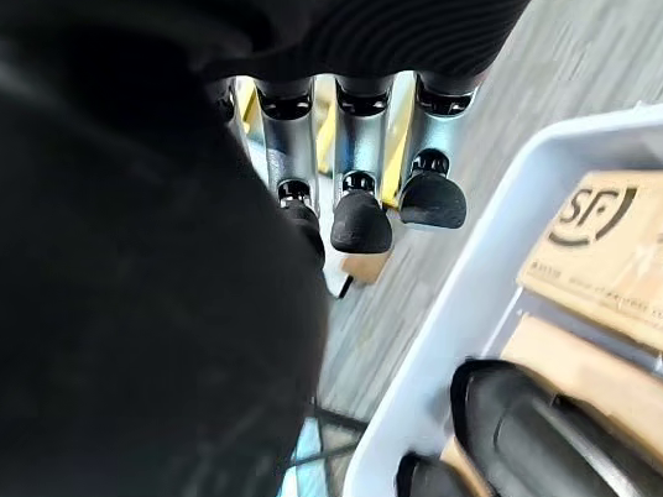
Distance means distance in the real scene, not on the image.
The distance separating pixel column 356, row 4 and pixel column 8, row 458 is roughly 3.3 inches.
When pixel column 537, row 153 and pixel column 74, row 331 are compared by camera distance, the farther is pixel column 537, row 153.
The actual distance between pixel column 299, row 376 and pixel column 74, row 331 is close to 1.7 inches.
